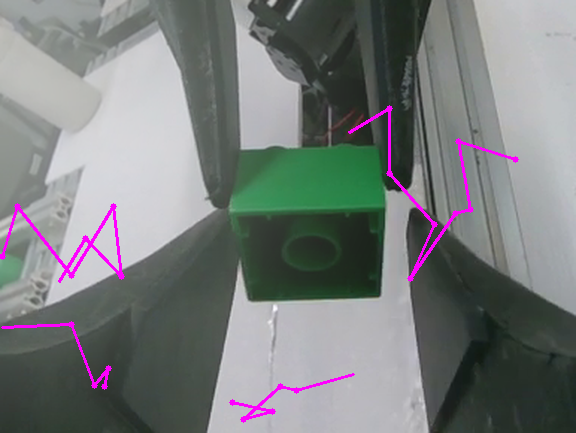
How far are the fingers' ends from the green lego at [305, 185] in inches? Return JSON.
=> {"answer_in": 1.0}
